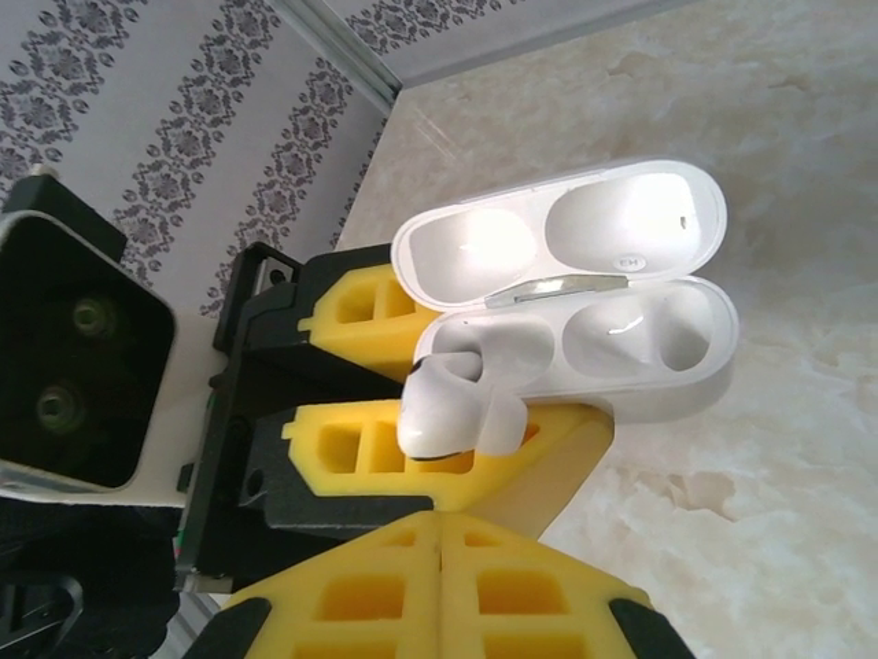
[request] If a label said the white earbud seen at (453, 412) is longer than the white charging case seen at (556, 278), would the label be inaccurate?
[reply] yes
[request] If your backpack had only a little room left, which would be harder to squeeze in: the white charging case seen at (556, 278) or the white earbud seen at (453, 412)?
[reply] the white charging case
